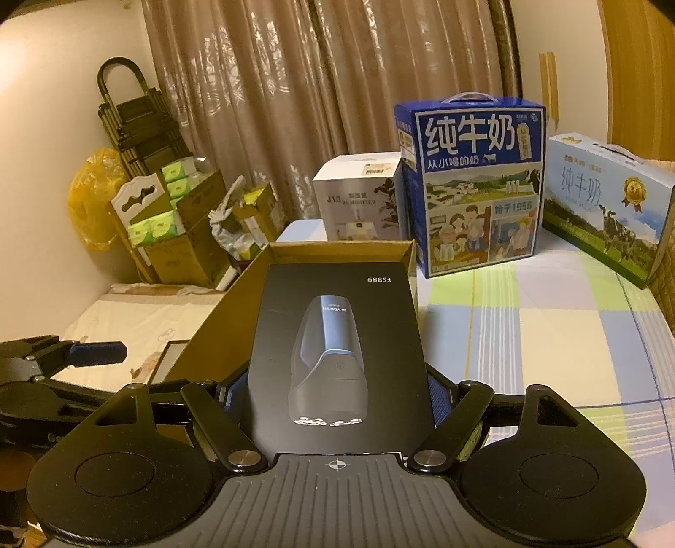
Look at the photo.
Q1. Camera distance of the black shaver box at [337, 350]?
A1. 12 cm

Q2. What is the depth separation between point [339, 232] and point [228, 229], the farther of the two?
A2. 63 cm

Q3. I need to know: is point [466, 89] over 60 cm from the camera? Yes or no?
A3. yes

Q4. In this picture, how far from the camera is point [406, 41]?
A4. 105 cm

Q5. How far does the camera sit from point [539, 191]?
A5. 43 cm

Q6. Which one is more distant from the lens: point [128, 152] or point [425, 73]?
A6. point [128, 152]

